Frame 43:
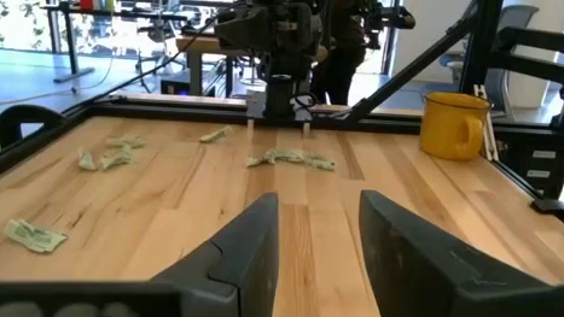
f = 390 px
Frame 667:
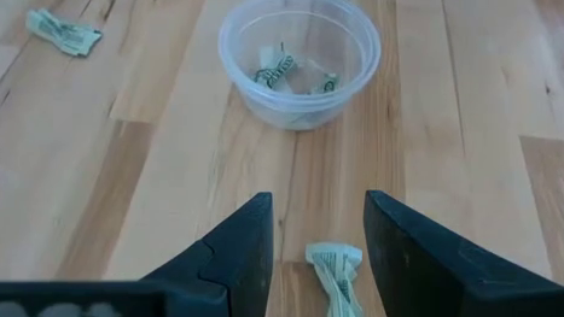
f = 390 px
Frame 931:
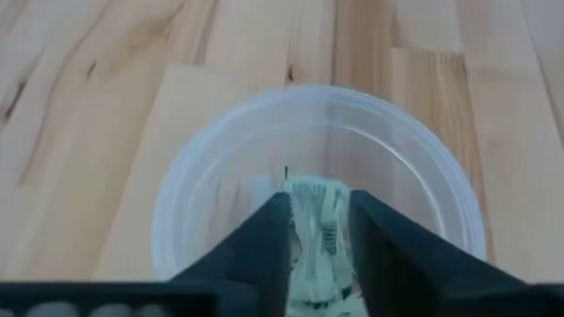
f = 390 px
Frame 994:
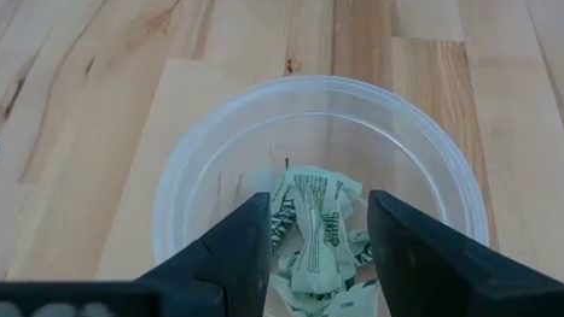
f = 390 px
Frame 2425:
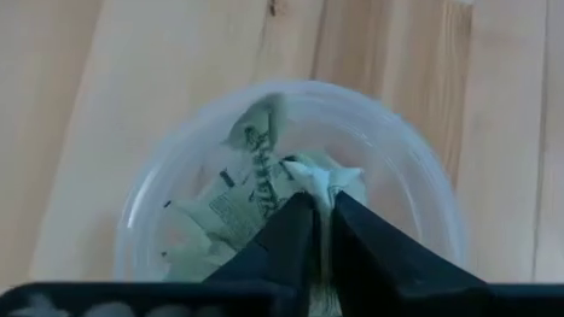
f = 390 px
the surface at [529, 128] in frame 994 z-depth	20 cm
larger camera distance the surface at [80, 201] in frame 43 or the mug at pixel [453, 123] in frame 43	the mug at pixel [453, 123] in frame 43
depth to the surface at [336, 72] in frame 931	23 cm
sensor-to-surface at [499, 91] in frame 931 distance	22 cm
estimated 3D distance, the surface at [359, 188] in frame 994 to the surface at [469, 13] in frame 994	15 cm
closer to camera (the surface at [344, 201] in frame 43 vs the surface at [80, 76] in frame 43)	the surface at [344, 201] in frame 43
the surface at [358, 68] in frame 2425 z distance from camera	18 cm
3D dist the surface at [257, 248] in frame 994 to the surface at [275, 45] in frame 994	17 cm
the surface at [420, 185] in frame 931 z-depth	15 cm
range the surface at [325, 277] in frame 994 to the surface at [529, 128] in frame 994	14 cm
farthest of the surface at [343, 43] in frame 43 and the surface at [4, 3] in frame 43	the surface at [4, 3] in frame 43
